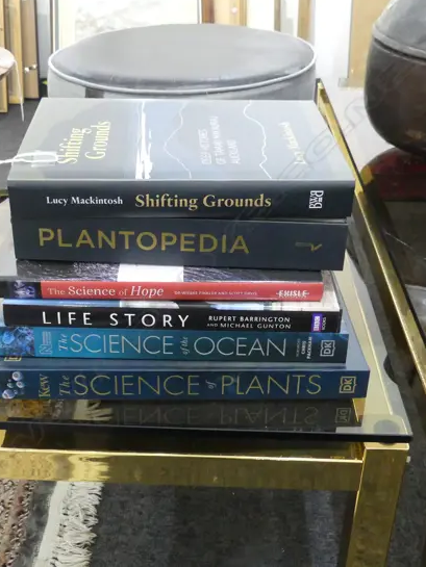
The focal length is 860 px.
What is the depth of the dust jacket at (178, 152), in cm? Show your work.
Edges: (9, 172), (352, 174)
Physical span ≈ 30.1 cm
Span in pixels = √((352 - 9)² + (174 - 172)²) = 343 px
Depth = focal length × physical span / span in pixels = 860 × 30.1 / 343 = 75.5 cm
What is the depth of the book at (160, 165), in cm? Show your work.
Edges: (11, 167), (352, 172)
Physical span ≈ 29.9 cm
Span in pixels = √((352 - 11)² + (172 - 167)²) = 341 px
Depth = focal length × physical span / span in pixels = 860 × 29.9 / 341 = 75.4 cm
